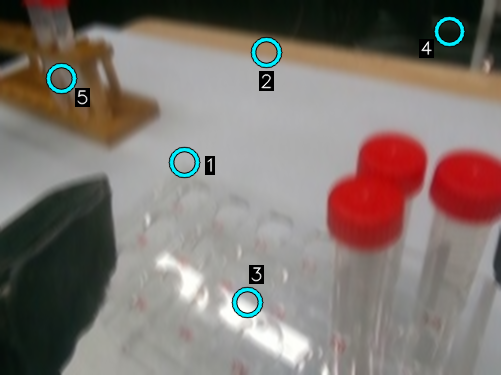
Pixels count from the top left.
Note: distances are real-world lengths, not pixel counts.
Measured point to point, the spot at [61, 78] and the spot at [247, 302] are 12.7 inches apart.
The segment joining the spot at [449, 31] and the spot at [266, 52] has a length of 69.5 inches.
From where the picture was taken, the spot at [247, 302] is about 6.3 inches away.
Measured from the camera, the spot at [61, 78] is 15.3 inches away.
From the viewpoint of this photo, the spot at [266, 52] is 21.7 inches away.
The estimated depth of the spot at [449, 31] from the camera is 76.3 inches.
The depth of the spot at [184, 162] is 13.9 inches.
